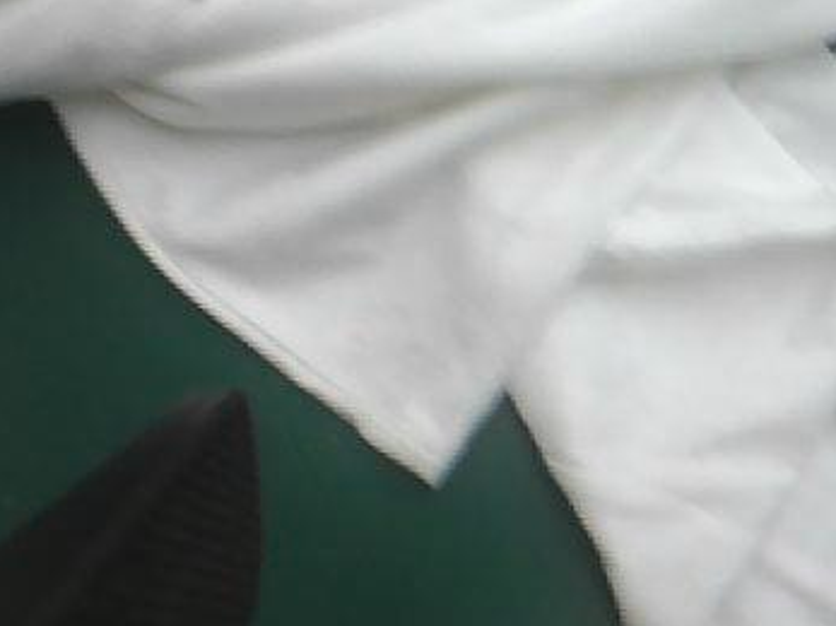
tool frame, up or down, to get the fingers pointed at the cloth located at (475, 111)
down
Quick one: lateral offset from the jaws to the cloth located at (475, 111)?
left by 2.4 centimeters
